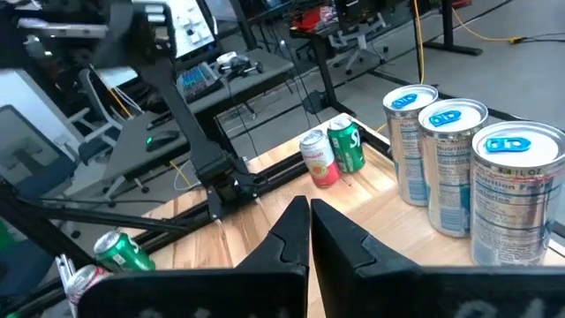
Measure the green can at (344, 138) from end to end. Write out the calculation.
Physical size ≈ 12.8 cm
Edge pixels: (338, 117), (355, 171)
Size in the image = √((355 - 338)² + (171 - 117)²) = 57 px
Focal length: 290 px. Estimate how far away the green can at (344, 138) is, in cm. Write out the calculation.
Distance from the camera = focal length × physical size / size in the image = 290 × 12.8 / 57 = 65.1 cm
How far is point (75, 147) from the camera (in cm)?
290.6
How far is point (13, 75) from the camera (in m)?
2.686
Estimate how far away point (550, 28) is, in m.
2.612
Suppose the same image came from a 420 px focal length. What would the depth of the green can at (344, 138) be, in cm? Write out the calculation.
Distance from the camera = focal length × physical size / size in the image = 420 × 12.8 / 57 = 94.3 cm
